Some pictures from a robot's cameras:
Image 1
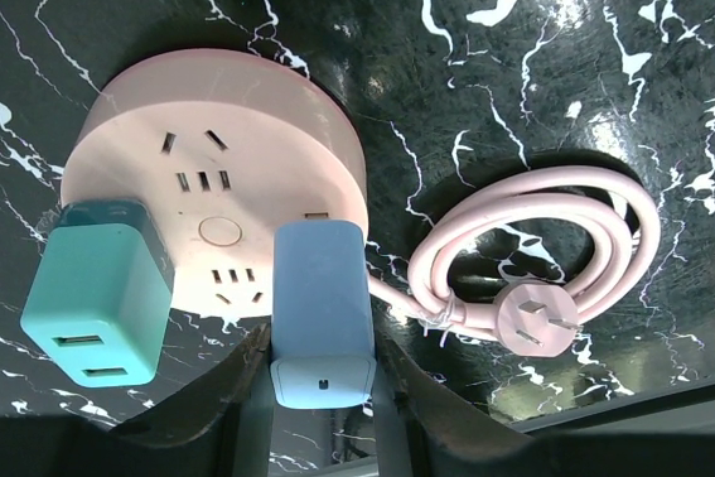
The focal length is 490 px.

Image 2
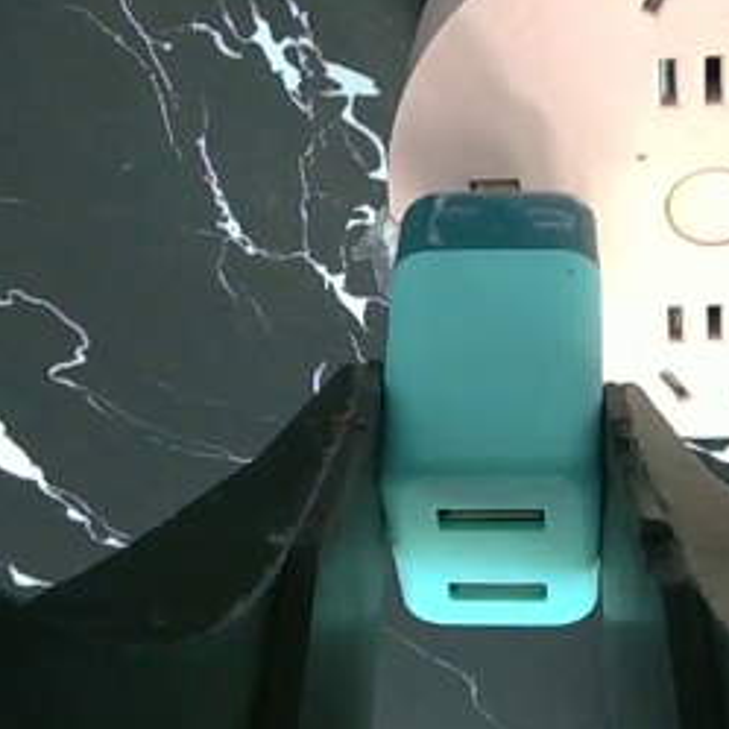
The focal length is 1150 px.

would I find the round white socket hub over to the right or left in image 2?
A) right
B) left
A) right
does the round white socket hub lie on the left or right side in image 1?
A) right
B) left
B) left
